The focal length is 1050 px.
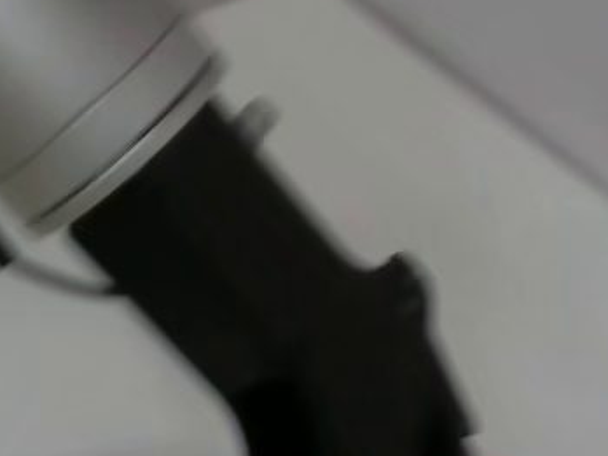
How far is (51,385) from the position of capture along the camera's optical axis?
48.1 centimetres

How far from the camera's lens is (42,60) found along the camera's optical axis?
0.219 meters

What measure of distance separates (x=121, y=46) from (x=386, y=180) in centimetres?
35.2

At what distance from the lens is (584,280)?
0.504 meters

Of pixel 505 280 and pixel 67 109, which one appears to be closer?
pixel 67 109

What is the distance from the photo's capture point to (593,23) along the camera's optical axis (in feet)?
1.687

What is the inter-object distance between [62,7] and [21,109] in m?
0.023

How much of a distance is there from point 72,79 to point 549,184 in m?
0.374

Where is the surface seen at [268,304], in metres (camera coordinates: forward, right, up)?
(0.241, -0.008, -0.018)

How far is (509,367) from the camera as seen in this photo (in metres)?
0.471

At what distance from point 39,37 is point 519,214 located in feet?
1.186

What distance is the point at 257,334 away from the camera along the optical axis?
0.242 metres

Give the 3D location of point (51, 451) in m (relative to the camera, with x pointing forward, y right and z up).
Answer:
(0.454, -0.109, -0.097)

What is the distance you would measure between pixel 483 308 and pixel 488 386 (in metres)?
0.046

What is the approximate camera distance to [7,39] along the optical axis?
217 millimetres

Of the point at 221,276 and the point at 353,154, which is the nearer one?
the point at 221,276

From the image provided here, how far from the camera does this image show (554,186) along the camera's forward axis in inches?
21.63

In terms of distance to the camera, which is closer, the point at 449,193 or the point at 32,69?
the point at 32,69

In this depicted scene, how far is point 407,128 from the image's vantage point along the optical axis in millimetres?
596

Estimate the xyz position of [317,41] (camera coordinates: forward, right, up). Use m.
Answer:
(0.664, 0.008, 0.117)
